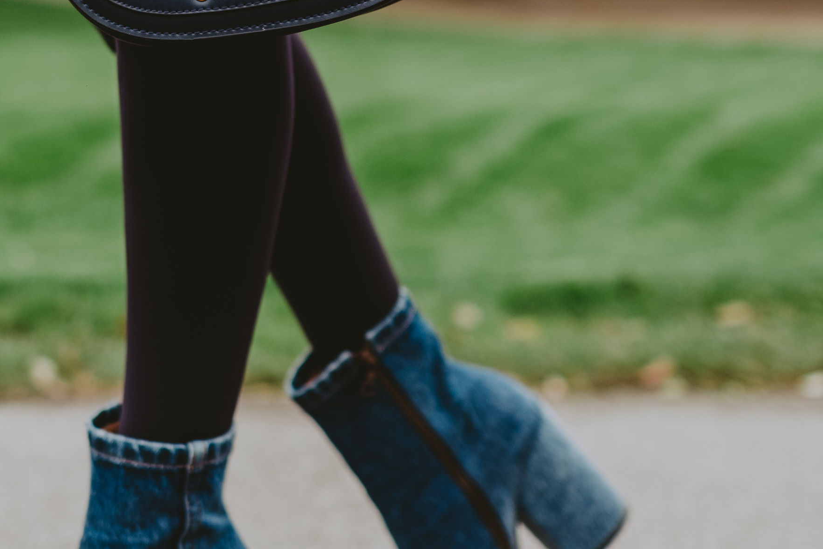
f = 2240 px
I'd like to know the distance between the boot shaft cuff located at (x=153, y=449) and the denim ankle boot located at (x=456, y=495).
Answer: 0.2 m.
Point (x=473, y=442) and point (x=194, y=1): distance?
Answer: 0.4 m.
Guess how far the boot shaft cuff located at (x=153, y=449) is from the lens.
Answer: 1.1 m.
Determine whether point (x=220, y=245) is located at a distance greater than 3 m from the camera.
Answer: No.
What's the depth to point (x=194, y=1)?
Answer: 1.1 m.
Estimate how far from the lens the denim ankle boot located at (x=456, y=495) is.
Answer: 1.3 m.
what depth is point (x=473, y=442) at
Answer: 1.3 m.
